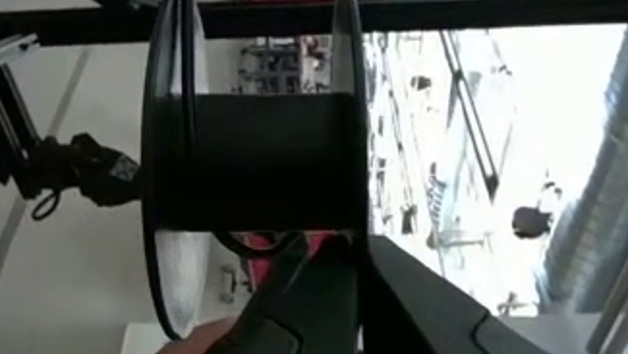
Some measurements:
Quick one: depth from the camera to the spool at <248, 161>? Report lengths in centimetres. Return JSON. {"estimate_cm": 12.1}
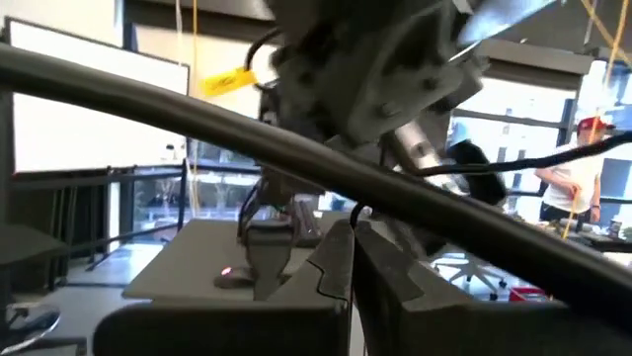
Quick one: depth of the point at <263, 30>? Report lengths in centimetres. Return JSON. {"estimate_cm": 301.5}
